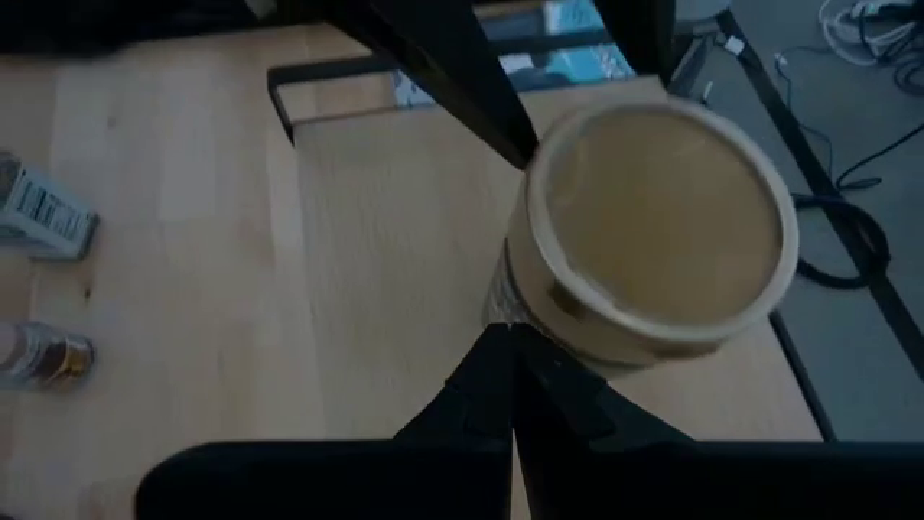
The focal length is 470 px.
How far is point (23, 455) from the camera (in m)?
0.30
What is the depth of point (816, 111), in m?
1.48
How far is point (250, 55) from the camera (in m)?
0.43
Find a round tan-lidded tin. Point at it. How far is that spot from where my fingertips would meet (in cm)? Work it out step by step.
Where the fingertips would meet: pixel (511, 340), depth ≈ 10.9 cm
Round tan-lidded tin: pixel (646, 267), depth ≈ 10.6 cm
Ahead = object depth - fingertip depth = 10.6 - 10.9 = -0.3 cm
Right of the fingertips ≈ 3.0 cm
Down from the fingertips ≈ -1.7 cm
Total distance = sqrt(ahead^2 + right^2 + down^2) = sqrt((-0.3)^2 + 3.0^2 + (-1.7)^2) = 3.5 cm
